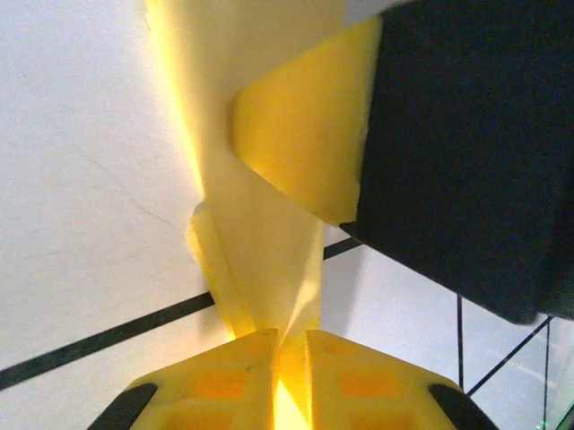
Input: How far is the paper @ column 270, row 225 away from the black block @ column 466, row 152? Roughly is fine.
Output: ~5 centimetres.
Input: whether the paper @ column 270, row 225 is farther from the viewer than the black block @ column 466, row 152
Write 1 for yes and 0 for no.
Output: 1
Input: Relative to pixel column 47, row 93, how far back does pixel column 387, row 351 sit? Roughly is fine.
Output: ~7 centimetres.
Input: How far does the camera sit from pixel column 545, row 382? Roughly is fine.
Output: ~24 centimetres.
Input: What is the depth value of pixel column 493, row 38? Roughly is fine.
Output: ~5 centimetres.
